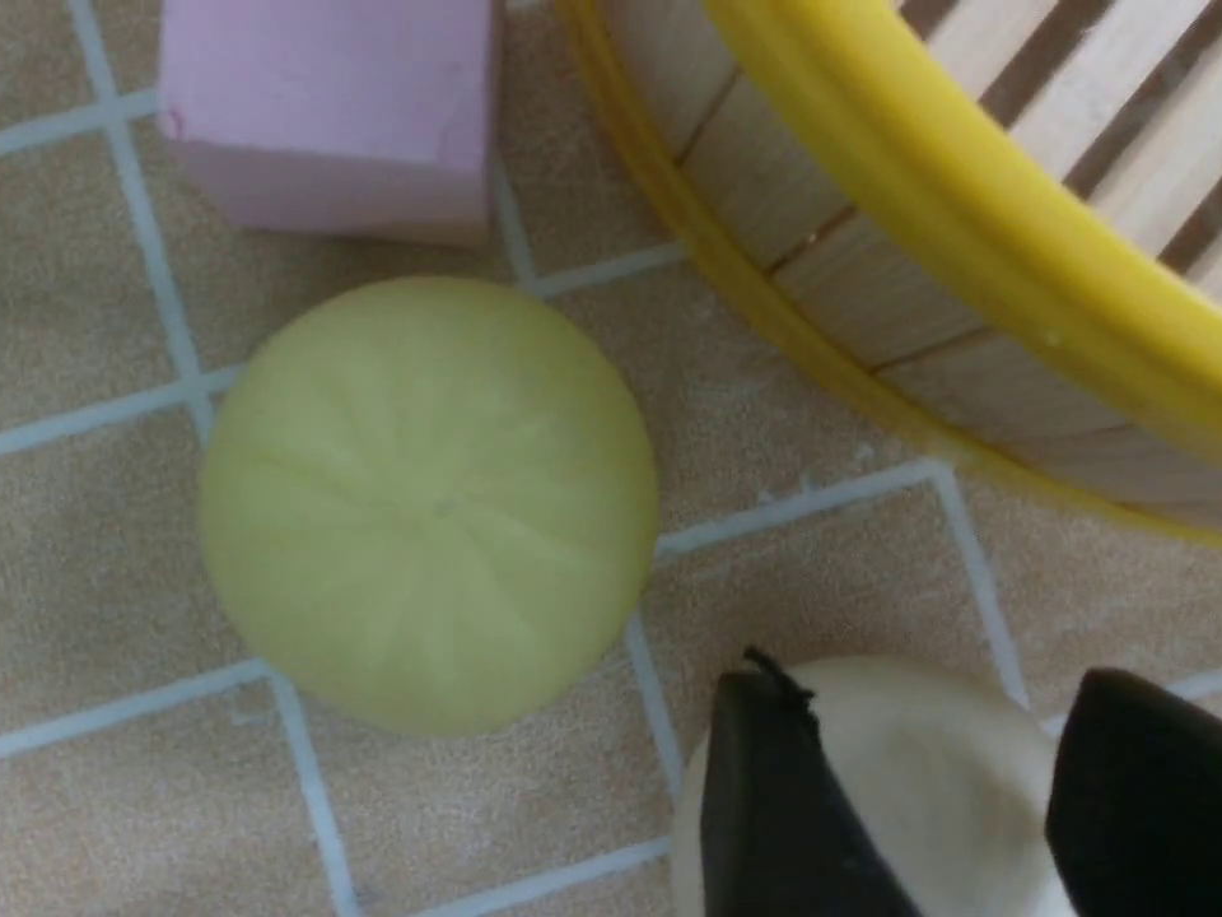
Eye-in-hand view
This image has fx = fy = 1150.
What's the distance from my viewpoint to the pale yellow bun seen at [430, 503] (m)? Approx. 0.125 m
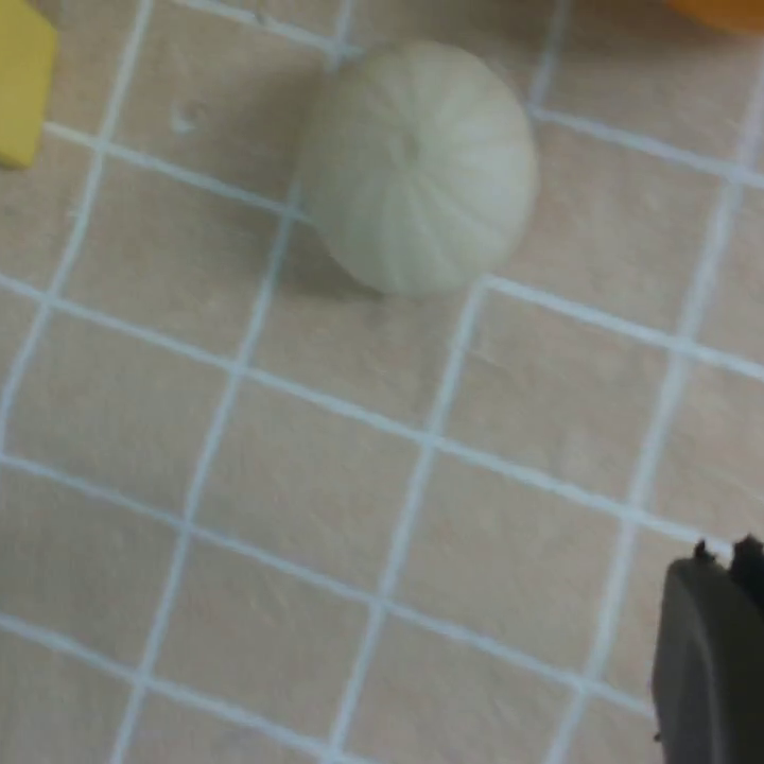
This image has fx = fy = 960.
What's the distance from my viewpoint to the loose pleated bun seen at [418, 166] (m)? Approx. 0.184 m
